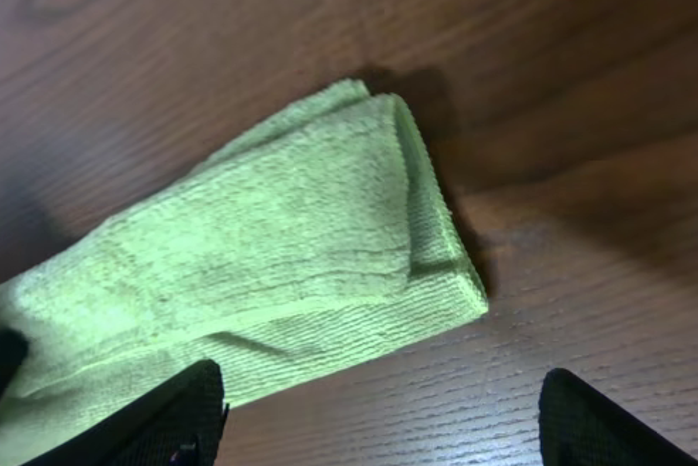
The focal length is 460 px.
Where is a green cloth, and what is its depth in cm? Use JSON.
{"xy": [285, 269], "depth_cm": 17.7}
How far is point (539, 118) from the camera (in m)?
0.161
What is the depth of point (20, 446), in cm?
24.6
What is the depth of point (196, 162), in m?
0.233
